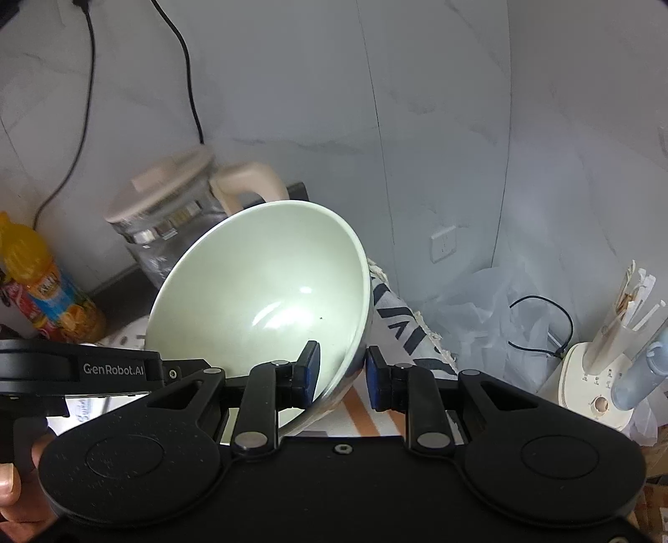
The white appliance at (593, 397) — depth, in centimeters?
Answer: About 40.7 cm
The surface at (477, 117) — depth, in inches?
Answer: About 22.9 in
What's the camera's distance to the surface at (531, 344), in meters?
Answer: About 0.751 m
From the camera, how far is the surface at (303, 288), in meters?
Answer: About 0.196 m
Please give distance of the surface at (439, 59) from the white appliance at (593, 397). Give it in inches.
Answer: About 27.5 in
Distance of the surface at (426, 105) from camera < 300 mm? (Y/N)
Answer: N
